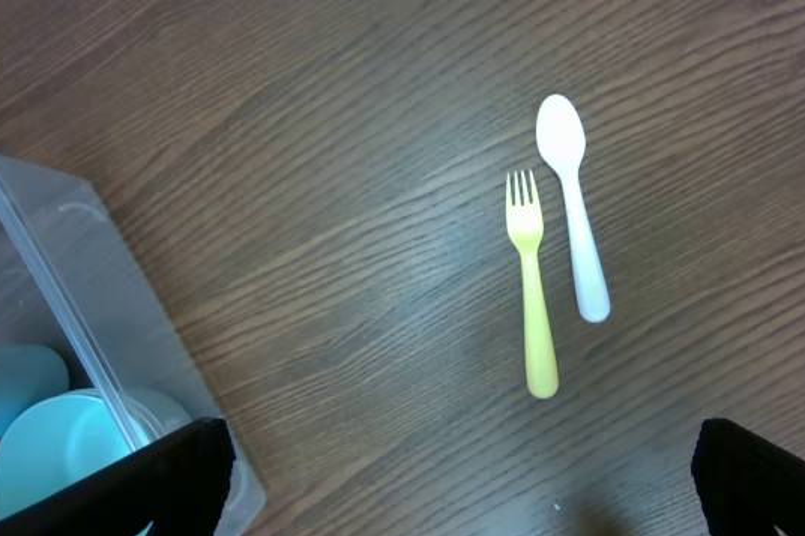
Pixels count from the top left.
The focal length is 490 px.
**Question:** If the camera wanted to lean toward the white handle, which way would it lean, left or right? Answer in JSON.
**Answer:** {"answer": "right"}

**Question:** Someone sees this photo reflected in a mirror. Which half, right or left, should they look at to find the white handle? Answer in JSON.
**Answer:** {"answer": "left"}

